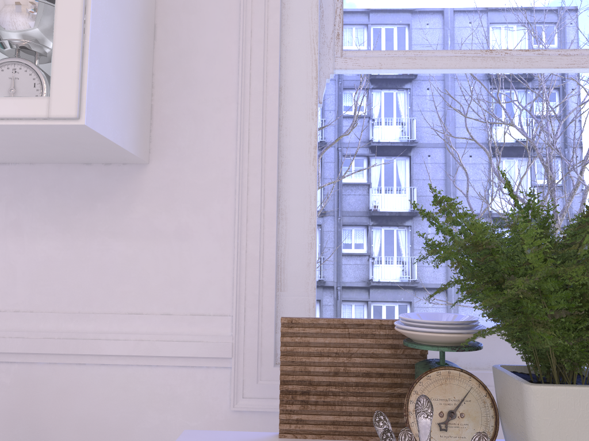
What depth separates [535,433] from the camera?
0.73m

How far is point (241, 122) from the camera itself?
1384 mm

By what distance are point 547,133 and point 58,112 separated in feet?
9.63

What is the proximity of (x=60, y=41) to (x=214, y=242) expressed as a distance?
1.97 ft

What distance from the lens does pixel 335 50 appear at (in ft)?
5.08

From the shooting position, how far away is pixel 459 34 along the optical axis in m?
1.54

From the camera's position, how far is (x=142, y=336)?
52.7 inches

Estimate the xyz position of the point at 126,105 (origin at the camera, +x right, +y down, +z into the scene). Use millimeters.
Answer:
(-406, -279, 1232)

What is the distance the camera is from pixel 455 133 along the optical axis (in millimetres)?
4731

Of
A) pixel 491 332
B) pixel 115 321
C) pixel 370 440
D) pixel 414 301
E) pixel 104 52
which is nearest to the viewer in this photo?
pixel 491 332

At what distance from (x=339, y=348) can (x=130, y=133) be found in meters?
0.72

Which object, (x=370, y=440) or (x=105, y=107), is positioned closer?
(x=370, y=440)

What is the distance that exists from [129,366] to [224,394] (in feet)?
0.87

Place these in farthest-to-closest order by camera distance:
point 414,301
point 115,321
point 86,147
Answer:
1. point 414,301
2. point 115,321
3. point 86,147

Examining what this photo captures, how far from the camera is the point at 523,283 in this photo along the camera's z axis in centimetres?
73

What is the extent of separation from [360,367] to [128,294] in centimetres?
68

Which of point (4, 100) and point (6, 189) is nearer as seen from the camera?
point (4, 100)

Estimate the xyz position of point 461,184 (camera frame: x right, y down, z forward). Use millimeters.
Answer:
(1535, -335, 4685)

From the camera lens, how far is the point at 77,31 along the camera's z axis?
103 centimetres

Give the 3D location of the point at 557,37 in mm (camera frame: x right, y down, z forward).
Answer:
(787, -549, 1529)

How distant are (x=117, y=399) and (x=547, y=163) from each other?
268 cm

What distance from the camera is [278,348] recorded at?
4.50ft
